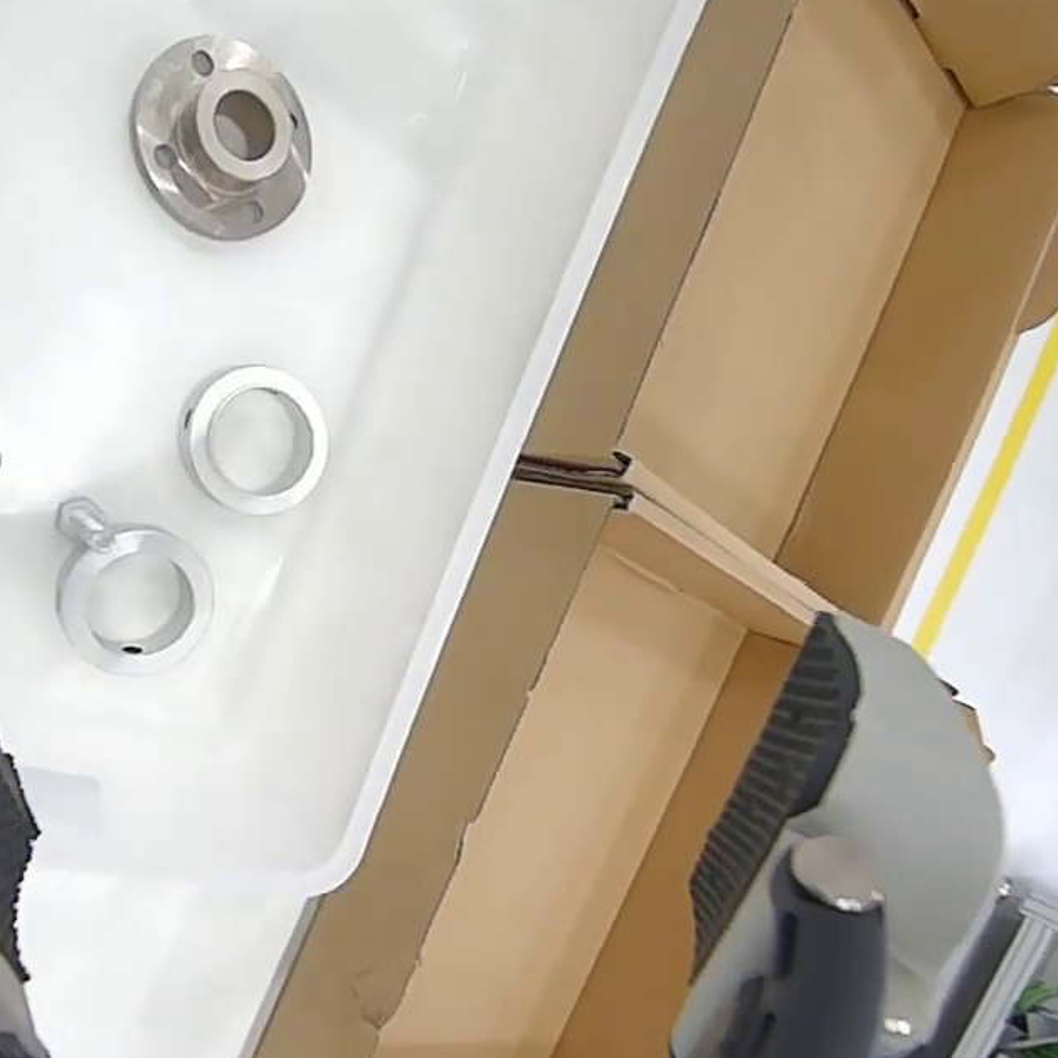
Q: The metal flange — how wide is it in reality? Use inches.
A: 2.0 inches
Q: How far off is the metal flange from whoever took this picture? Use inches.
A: 9.2 inches
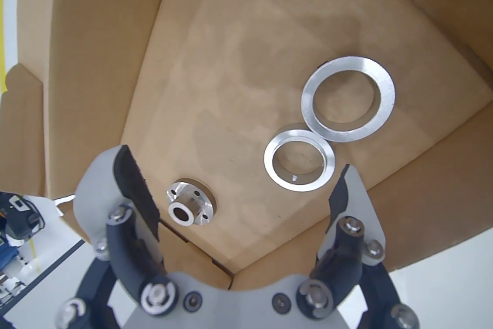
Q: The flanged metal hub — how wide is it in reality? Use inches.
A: 1.8 inches
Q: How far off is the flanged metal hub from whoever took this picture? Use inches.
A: 7.9 inches
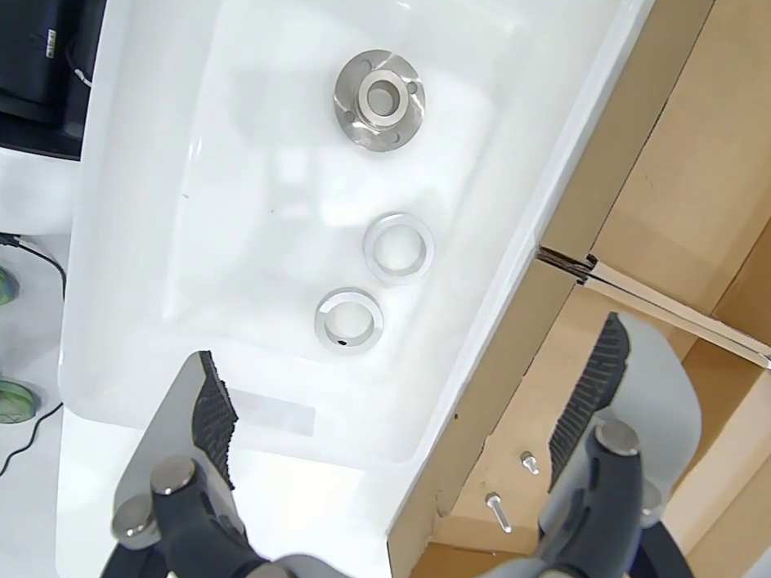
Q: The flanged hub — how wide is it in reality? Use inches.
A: 2.2 inches
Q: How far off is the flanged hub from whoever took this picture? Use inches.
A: 8.9 inches
